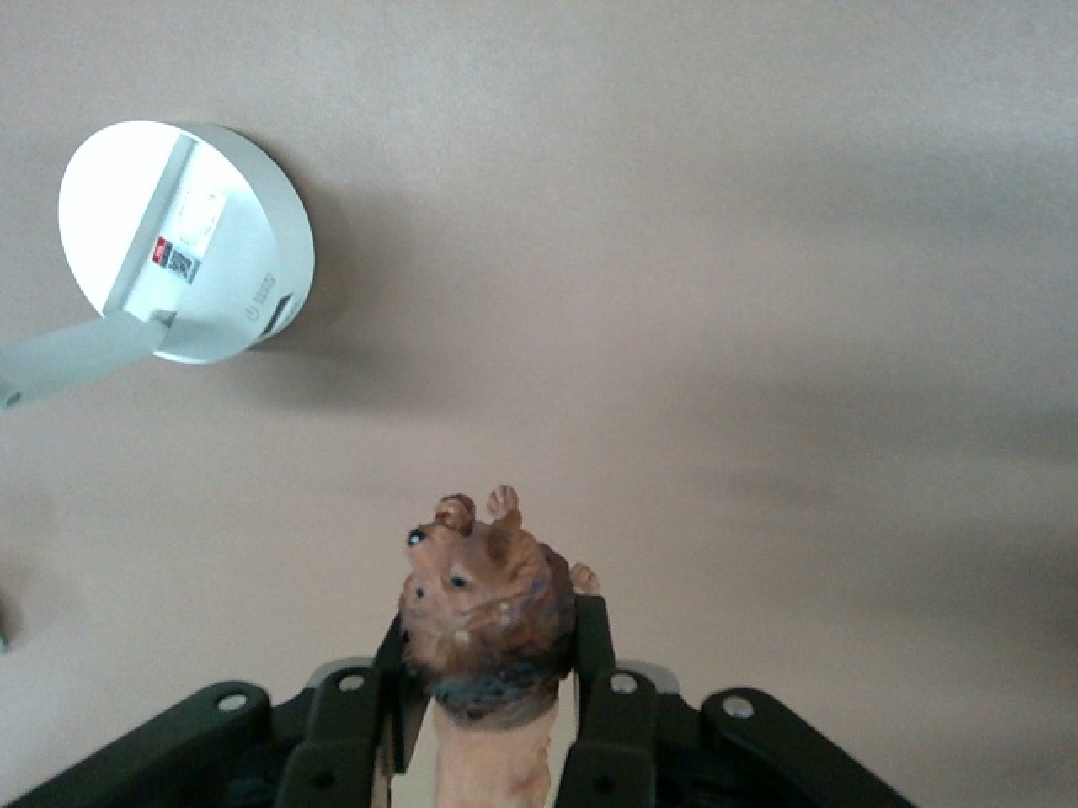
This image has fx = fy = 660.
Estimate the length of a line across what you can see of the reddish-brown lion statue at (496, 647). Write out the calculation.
Actual size: about 3.2 cm
Edge pixels: (403, 647), (571, 647)
Size in pixels = 571 - 403 = 168 px
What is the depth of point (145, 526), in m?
0.437
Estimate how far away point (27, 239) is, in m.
0.367
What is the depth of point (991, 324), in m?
0.304
